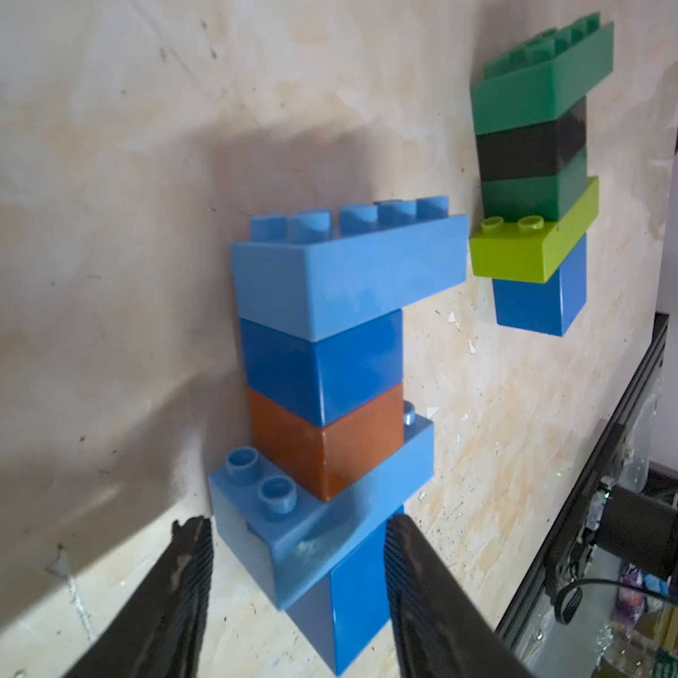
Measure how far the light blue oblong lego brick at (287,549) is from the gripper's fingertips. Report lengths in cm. 1.0 centimeters
